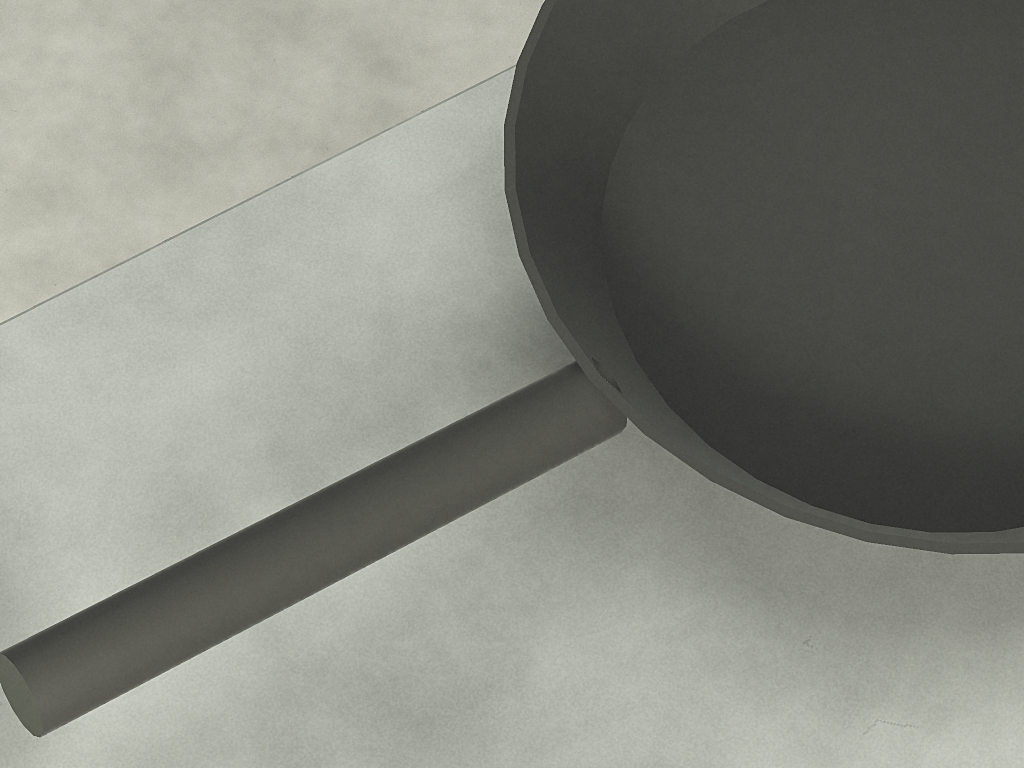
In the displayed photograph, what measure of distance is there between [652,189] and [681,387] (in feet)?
0.212

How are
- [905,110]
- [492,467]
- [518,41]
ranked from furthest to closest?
[518,41] → [905,110] → [492,467]

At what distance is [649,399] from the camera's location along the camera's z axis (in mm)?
768

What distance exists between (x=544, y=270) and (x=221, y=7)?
111.2 cm

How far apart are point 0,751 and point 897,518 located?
0.240 meters

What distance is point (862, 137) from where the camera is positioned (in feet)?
2.712

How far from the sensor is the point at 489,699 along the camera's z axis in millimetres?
745

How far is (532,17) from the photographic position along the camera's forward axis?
1.832 meters

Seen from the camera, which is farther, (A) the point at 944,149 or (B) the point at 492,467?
(A) the point at 944,149

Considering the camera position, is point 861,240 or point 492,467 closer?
point 492,467

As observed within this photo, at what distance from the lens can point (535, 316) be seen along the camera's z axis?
803 millimetres

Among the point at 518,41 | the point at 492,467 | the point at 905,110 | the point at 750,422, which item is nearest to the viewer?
the point at 492,467

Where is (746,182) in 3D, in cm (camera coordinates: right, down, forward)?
(6.6, -5.7, 81.9)

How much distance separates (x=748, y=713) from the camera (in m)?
0.743

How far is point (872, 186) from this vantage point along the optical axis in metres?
0.818

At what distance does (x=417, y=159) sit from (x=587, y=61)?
5.7 centimetres

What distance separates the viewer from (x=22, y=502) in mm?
775

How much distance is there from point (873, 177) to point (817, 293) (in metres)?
0.042

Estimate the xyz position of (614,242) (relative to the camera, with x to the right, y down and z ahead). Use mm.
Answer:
(29, -39, 810)

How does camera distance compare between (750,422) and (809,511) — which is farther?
(750,422)

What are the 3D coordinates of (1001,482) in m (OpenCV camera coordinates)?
(0.130, 0.026, 0.771)

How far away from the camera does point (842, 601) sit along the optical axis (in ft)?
2.488

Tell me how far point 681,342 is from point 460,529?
0.267ft
